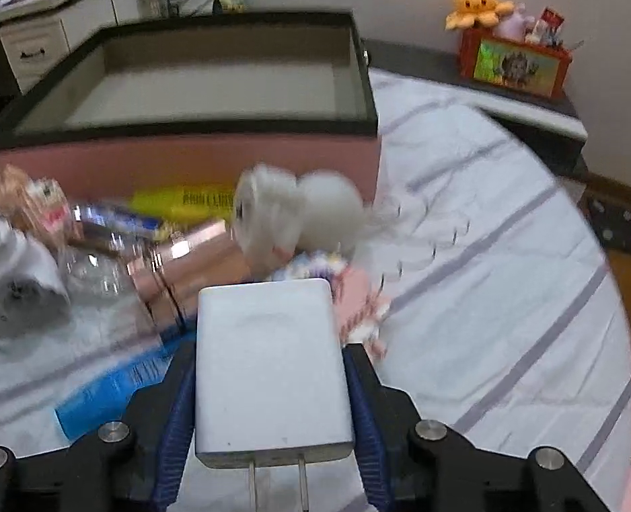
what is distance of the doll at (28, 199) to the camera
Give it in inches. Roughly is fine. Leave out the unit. 8
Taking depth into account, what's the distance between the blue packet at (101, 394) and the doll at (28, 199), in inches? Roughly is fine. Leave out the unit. 5
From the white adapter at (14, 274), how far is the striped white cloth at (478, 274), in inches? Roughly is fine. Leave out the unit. 10
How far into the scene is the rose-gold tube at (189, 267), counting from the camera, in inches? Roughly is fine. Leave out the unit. 7
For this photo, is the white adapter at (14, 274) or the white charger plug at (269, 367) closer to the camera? white charger plug
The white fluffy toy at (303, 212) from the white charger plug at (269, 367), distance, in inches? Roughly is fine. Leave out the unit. 4
